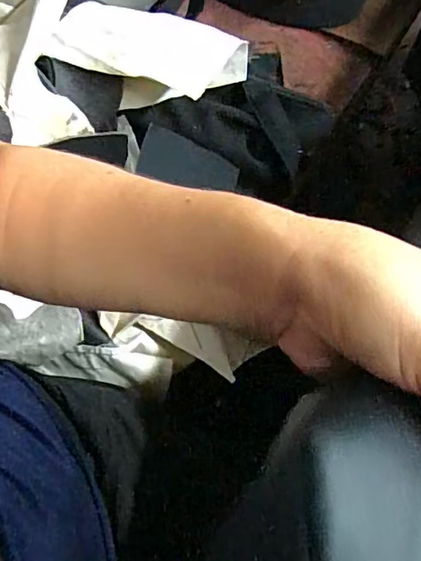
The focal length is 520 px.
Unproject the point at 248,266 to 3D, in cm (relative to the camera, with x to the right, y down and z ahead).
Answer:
(1.5, -0.7, 20.5)

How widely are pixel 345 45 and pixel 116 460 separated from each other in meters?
0.549

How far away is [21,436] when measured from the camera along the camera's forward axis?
13.49 inches

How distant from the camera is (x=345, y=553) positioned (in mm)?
156

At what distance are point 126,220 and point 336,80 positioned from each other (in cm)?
49.9

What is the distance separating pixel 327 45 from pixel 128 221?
0.522m

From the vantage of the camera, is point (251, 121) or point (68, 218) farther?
point (251, 121)

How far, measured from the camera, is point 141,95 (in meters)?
0.497

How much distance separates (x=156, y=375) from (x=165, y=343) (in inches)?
1.40

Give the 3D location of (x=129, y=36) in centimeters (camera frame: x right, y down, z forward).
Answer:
(-7.7, -23.0, 46.7)

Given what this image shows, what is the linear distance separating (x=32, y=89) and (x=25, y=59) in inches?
0.98

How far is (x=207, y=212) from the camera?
0.704ft

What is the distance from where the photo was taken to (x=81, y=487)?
0.357m

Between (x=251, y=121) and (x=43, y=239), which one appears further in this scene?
(x=251, y=121)

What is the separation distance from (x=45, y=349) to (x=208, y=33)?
1.059 ft

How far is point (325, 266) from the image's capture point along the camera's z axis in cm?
17.6

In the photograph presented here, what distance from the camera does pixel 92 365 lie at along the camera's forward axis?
491mm

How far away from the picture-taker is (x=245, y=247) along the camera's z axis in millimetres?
203

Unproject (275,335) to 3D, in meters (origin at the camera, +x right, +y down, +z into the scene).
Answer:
(0.025, 0.021, 0.207)

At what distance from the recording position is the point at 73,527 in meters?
0.330
